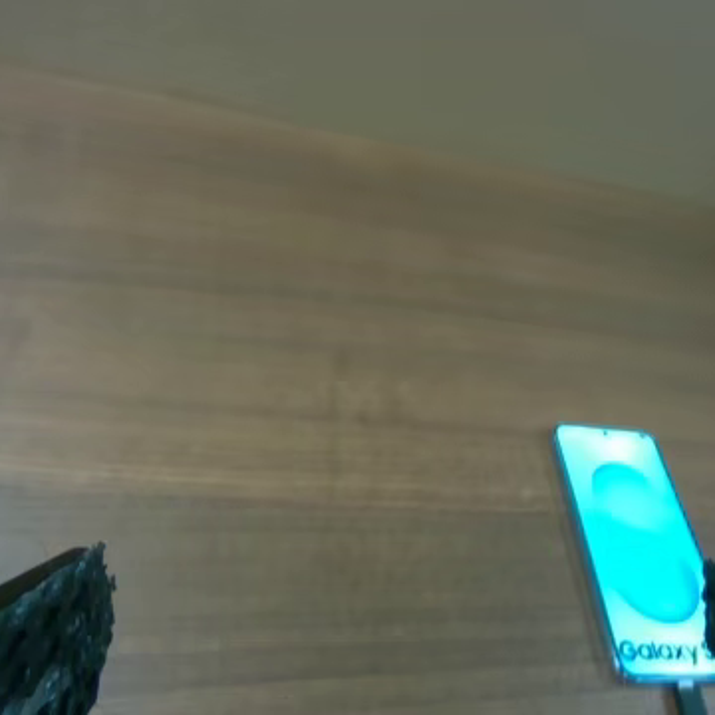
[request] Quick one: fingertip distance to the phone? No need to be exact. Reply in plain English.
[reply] It's 292 mm.
